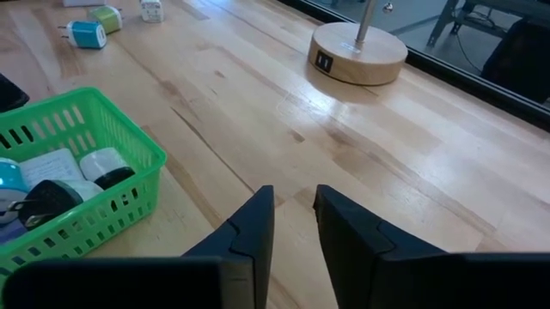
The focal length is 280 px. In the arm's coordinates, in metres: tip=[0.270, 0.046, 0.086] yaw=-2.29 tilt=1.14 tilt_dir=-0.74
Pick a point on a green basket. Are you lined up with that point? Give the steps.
Green basket: pixel (75, 121)
Spot straight below the gripper: (281, 292)
Gap right in the image ~ -0.168 m
Gap up in the image ~ 0.112 m
Image right, in the arm's axes = (cos(yaw), sin(yaw)) = (cos(-2.29), sin(-2.29)) = (-0.659, -0.752)
Image up, in the arm's axes = (-sin(yaw), cos(yaw)) = (0.752, -0.659)
Move = gap right * image right + gap up * image up = -0.168 * (-0.659, -0.752) + 0.112 * (0.752, -0.659) = (0.195, 0.053) m
Target = tip + move = (0.270, 0.046) + (0.195, 0.053) = (0.465, 0.099) m
Length of the move = sqrt(0.195**2 + 0.053**2) = 0.202 m
Lined up (within 0.02 m)? 0.202 >= 0.02, so no
